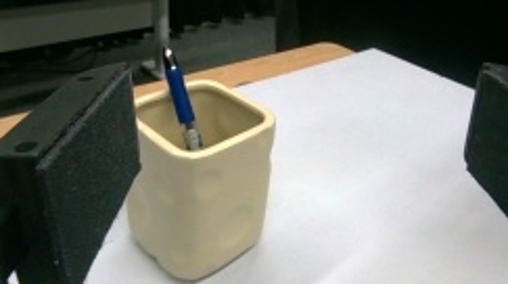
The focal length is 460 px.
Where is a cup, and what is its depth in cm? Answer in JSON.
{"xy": [199, 191], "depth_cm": 26.4}
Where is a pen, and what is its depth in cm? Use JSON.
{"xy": [187, 115], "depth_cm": 31.2}
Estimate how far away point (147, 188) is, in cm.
28.5
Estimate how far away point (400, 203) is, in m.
0.40
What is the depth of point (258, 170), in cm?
29.5
